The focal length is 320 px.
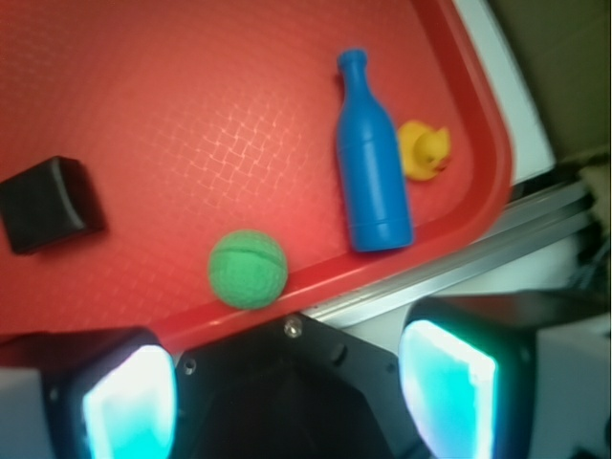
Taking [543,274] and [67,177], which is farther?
[543,274]

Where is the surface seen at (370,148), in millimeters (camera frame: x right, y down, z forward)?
(41, -44, 162)

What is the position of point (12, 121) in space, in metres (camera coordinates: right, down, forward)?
(-0.174, -0.070, 0.180)

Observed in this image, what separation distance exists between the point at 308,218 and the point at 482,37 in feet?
0.578

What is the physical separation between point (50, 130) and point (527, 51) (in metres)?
0.314

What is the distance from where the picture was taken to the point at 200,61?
0.616 feet

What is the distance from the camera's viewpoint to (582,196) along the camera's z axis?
19.7cm

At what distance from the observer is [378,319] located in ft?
0.634

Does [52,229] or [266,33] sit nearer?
[52,229]

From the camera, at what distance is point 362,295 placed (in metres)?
0.189

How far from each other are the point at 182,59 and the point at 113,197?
0.306ft

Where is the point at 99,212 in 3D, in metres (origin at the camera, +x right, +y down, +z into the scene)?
(-0.111, -0.012, 0.179)

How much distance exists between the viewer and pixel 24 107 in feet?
0.592

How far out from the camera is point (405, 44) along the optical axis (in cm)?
19.5

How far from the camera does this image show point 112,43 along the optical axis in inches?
7.26

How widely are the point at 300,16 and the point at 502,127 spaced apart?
14.3cm

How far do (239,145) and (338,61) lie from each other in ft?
0.240

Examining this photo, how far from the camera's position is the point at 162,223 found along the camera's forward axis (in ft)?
0.608

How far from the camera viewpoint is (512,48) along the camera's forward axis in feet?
0.667

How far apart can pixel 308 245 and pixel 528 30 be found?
205mm
